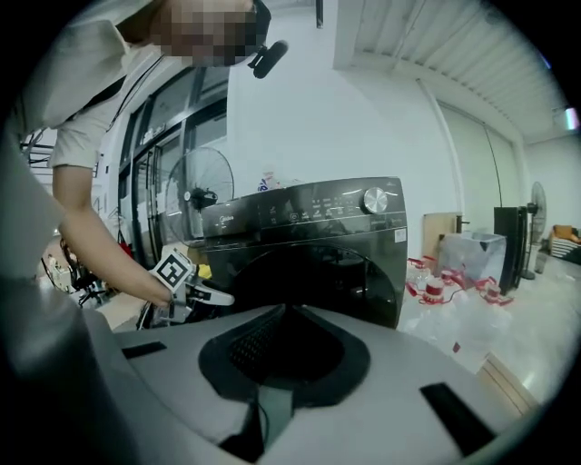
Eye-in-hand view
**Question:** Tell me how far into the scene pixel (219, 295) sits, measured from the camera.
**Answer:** roughly 28.1 cm

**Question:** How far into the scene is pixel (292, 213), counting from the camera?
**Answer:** roughly 31.4 cm

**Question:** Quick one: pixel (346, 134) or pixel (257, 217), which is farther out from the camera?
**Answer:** pixel (346, 134)

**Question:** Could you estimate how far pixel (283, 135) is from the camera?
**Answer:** roughly 102.2 cm

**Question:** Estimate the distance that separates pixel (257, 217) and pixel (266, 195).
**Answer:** roughly 5.8 cm

